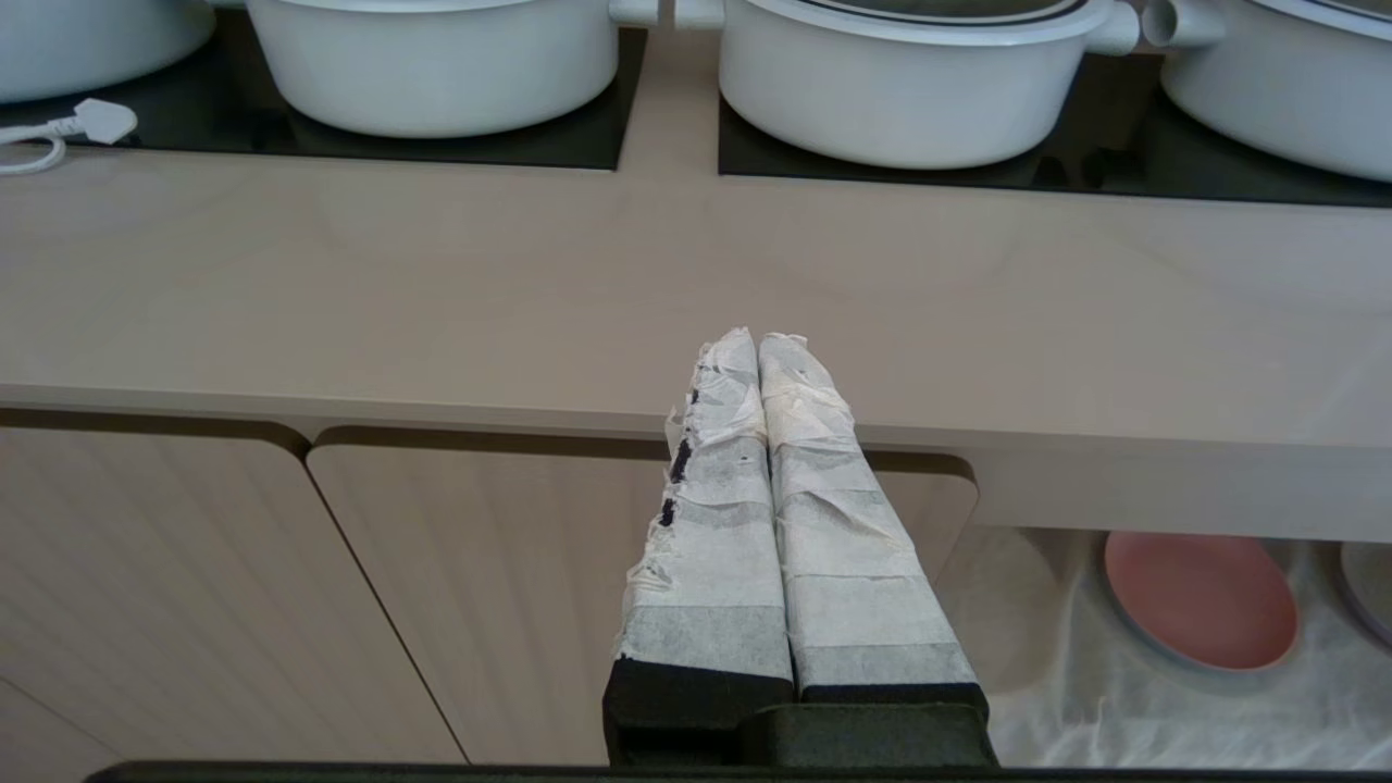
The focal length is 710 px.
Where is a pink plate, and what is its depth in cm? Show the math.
Pixel: (1200, 599)
Edge pixels: (1115, 599), (1297, 605)
Apparent size = √((1297 − 1115)² + (605 − 599)²) = 182 px
Actual size ≈ 19.5 cm
Distance = focal length × actual size ÷ apparent size = 710 × 19.5 ÷ 182 = 76.1 cm
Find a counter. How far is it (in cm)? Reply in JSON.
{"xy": [435, 294], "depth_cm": 41.6}
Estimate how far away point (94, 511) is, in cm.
41.6
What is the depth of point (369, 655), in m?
0.522
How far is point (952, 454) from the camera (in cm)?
37.9
